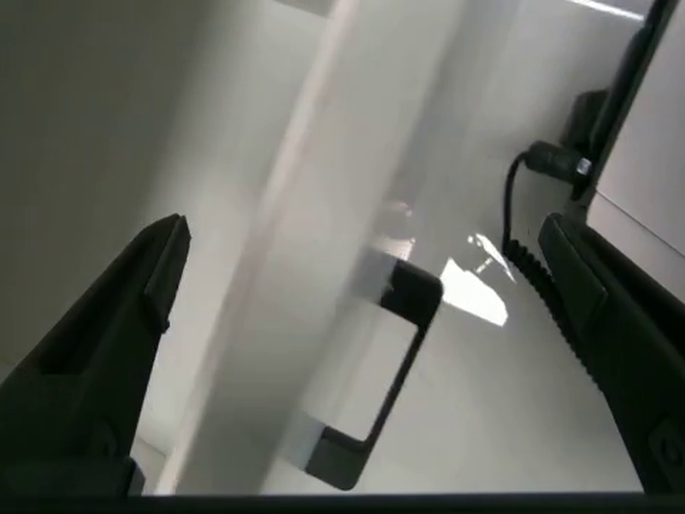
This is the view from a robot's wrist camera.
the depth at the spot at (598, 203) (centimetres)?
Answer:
36.7 centimetres
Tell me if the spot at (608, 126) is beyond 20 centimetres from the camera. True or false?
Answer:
true
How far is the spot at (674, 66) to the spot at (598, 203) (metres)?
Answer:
0.108 metres
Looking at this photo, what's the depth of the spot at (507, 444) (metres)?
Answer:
0.616 metres
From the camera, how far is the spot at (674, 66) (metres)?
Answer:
0.347 metres
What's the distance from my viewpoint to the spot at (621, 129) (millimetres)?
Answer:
358 millimetres
